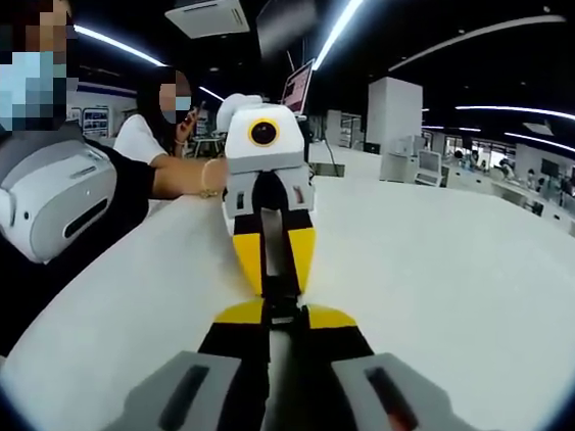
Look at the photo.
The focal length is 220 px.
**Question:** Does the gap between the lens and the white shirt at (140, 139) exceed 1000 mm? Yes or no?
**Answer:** no

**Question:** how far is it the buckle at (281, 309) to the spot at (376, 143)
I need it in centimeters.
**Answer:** 518.1 cm

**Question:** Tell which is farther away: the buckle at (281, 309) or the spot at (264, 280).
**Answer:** the spot at (264, 280)

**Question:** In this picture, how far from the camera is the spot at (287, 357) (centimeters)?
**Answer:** 9.8 cm

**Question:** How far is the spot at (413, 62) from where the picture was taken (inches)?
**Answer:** 117.5 in

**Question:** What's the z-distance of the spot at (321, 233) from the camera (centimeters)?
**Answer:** 25.3 cm

